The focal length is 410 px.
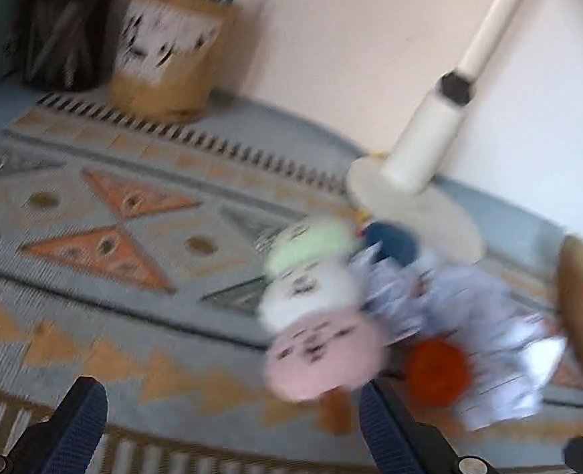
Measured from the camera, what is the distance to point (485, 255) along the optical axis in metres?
0.419

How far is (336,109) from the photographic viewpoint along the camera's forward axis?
1.436 ft

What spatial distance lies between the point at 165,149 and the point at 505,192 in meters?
0.441

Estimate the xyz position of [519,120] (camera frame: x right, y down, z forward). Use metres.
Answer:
(0.290, -0.150, 0.445)

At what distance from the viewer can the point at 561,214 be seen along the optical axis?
532mm

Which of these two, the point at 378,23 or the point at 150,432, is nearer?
the point at 150,432

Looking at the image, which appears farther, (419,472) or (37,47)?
(37,47)

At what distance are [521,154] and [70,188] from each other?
51.2 centimetres

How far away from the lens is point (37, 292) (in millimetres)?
164

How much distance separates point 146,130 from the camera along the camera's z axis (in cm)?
32.2

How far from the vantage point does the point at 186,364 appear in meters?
0.172

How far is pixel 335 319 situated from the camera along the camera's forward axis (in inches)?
6.73

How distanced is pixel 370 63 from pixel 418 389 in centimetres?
33.4

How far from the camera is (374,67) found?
410mm

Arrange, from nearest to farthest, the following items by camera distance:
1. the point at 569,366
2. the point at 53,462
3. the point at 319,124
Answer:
the point at 53,462
the point at 569,366
the point at 319,124

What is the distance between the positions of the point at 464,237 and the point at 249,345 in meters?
0.275

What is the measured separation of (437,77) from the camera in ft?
1.364

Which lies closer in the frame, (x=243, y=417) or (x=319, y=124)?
(x=243, y=417)

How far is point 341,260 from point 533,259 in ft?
1.355

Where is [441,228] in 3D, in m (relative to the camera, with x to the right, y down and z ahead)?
(0.143, -0.010, 0.373)

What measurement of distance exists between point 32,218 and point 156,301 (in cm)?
8.8

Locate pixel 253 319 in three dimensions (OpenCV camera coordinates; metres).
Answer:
(-0.020, 0.043, 0.211)

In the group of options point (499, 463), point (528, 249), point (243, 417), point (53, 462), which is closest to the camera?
point (53, 462)
